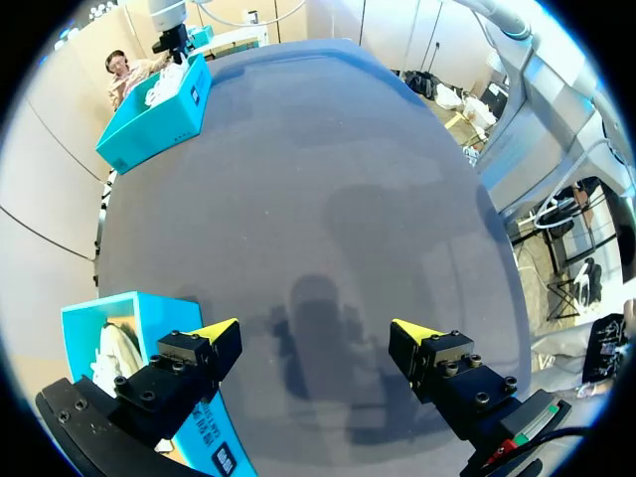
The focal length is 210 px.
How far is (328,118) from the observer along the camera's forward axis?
42.7 centimetres

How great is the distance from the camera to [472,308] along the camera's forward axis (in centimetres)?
29.0

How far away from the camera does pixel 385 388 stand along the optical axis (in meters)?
0.255

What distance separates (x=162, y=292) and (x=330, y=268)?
0.306m

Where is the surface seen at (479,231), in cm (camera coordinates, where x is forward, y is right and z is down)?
(33.6, 33.5, -2.6)

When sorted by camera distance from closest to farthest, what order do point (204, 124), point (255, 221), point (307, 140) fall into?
point (255, 221), point (307, 140), point (204, 124)

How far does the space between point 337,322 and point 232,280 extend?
6.86 inches

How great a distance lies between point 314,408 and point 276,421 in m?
0.066

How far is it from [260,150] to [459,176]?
44.2cm

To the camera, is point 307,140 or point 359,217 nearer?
point 359,217

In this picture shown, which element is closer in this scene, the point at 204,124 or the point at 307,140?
the point at 307,140

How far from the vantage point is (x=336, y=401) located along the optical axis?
25.0cm

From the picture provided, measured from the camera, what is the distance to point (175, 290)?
0.302 m

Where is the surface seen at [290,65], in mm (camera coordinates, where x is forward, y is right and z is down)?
(542, -91, -633)

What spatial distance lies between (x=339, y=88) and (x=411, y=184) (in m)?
0.363

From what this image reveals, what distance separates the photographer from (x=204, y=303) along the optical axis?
0.974 feet

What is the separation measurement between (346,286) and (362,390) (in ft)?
0.547

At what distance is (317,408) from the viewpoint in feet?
0.807

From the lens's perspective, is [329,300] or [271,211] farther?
[271,211]

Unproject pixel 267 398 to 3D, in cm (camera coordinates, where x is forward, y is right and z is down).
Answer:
(25.0, -7.4, 23.7)

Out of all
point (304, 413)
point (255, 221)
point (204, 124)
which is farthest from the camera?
point (204, 124)

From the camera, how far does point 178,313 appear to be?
0.235 m

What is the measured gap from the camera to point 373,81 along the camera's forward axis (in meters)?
0.500
